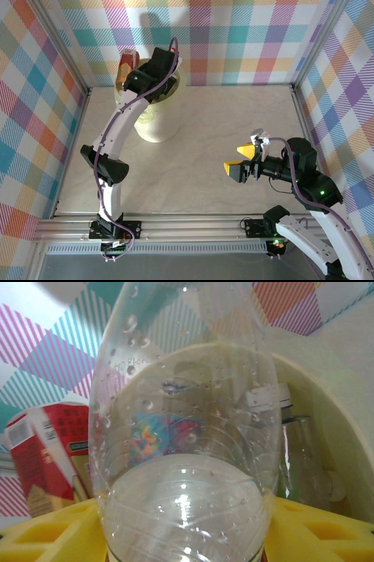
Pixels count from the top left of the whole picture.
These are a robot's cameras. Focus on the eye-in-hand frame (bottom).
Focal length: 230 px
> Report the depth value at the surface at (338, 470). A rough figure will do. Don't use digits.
Fourteen centimetres.
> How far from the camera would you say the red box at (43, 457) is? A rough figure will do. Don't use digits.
Eighteen centimetres.
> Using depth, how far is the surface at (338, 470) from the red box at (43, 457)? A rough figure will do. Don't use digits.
Twenty centimetres.
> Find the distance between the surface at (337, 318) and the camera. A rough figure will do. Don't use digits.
Forty-four centimetres.
